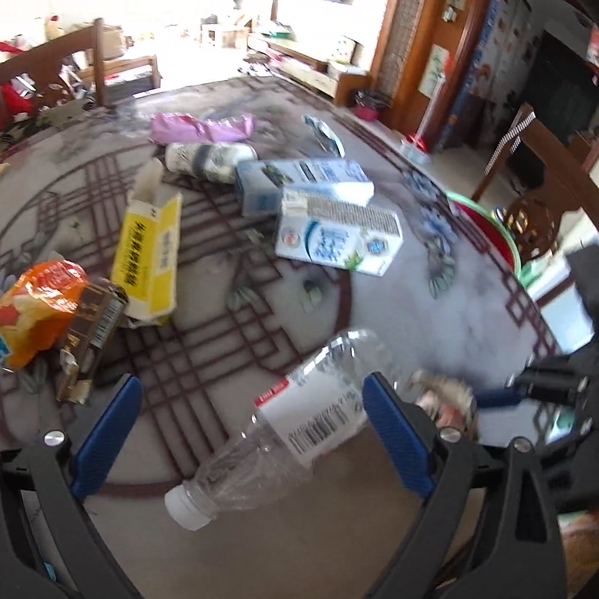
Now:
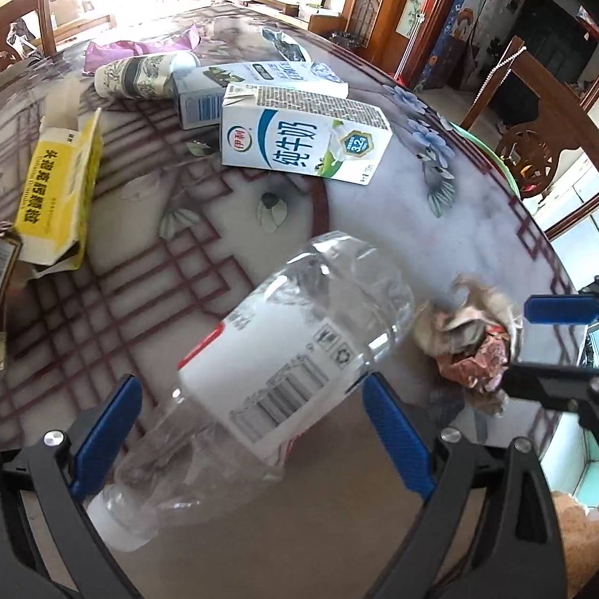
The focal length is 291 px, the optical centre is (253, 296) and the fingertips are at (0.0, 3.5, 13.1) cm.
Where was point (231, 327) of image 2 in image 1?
[294, 384]
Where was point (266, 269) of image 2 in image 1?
[306, 340]
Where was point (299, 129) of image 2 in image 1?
[335, 235]
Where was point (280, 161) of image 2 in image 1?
[319, 256]
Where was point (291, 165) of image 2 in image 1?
[327, 260]
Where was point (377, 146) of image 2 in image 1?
[390, 248]
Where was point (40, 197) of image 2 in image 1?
[136, 264]
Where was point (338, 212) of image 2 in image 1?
[358, 298]
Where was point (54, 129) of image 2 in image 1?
[139, 202]
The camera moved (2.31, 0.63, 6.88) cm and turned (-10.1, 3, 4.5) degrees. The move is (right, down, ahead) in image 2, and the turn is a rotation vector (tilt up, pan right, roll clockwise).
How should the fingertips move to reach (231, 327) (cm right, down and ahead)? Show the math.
Match in image 1: (294, 384)
Lens distortion: small
With the camera's turn undone = (294, 384) rotated by (10.1, -3, -4.5) degrees = (282, 327)
Parallax in x = 282 - 231 = 51 px
Pixels from centre = 282 - 253 = 29 px
Depth = (focal length * move right - pixels from centre * move ahead) / parallax = (291 * 2.31 - 29 * 6.88) / 51 = (672.21 - 199.52) / 51 = 472.69 / 51 = 9.3 cm
Right of the camera = (x - centre x) * depth / focal length = (231 - 253) * 9.3 / 291 = -0.7 cm
Down from the camera = (y - centre y) * depth / focal length = (327 - 296) * 9.3 / 291 = 1.0 cm
From the fingertips = (right, down, depth) - fingertips = (-0.7, 1.0, 9.3) - (0.0, 3.5, 13.1) = (-0.7, -2.5, -3.8) cm
Between the fingers? no
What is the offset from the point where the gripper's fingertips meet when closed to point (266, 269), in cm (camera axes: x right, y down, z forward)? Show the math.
Match in image 1: (306, 340)
Lens distortion: small
With the camera's turn undone = (306, 340) rotated by (10.1, -3, -4.5) degrees = (291, 285)
Parallax in x = 291 - 266 = 25 px
Pixels from centre = 291 - 253 = 38 px
Depth = (focal length * move right - pixels from centre * move ahead) / parallax = (291 * 2.31 - 38 * 6.88) / 25 = (672.21 - 261.44) / 25 = 410.77 / 25 = 16.4 cm
Right of the camera = (x - centre x) * depth / focal length = (266 - 253) * 16.4 / 291 = 0.7 cm
Down from the camera = (y - centre y) * depth / focal length = (269 - 296) * 16.4 / 291 = -1.5 cm
From the fingertips = (right, down, depth) - fingertips = (0.7, -1.5, 16.4) - (0.0, 3.5, 13.1) = (0.7, -5.0, 3.3) cm
Between the fingers? no
